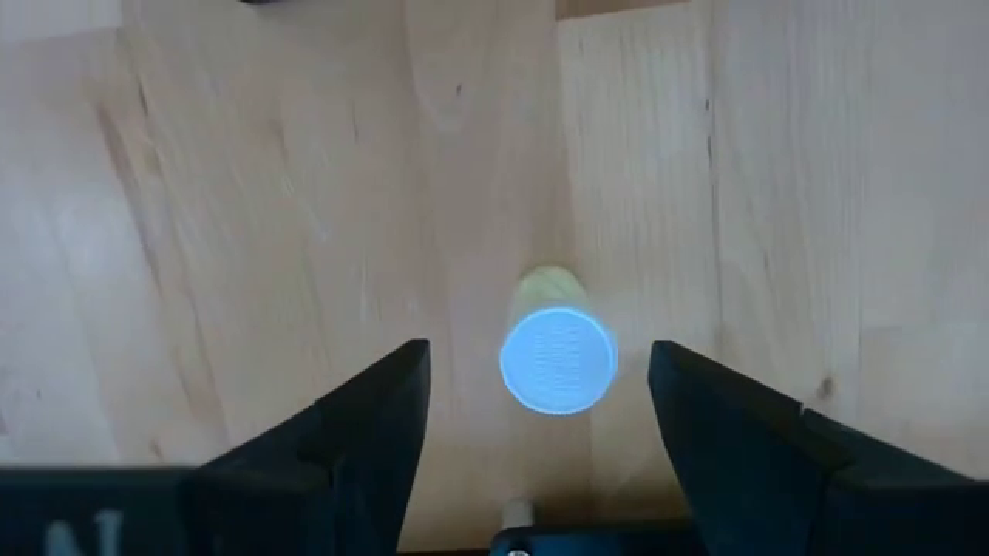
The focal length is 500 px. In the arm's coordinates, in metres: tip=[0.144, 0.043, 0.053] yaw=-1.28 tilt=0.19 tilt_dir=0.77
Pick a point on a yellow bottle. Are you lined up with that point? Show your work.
Yellow bottle: at (558, 355)
Where the gripper would land: (541, 349)
Offset right in the picture ≈ 0.004 m
Offset up in the picture ≈ -0.001 m
Picture right, in the arm's axes = (cos(yaw), sin(yaw)) = (cos(-1.28), sin(-1.28)) = (0.287, -0.958)
Picture up, in the arm's axes = (-sin(yaw), cos(yaw)) = (0.958, 0.287)
Move = offset right * picture right + offset up * picture up = 0.004 * (0.287, -0.958) + (-0.001) * (0.958, 0.287) = (0.000, -0.004) m
Goal = tip + move = (0.144, 0.043) + (0.000, -0.004) = (0.144, 0.039) m
Distance to move = sqrt(0.000^2 + (-0.004)^2) = 0.004 m
Lined up (within 0.02 m)? 0.004 < 0.02, so yes
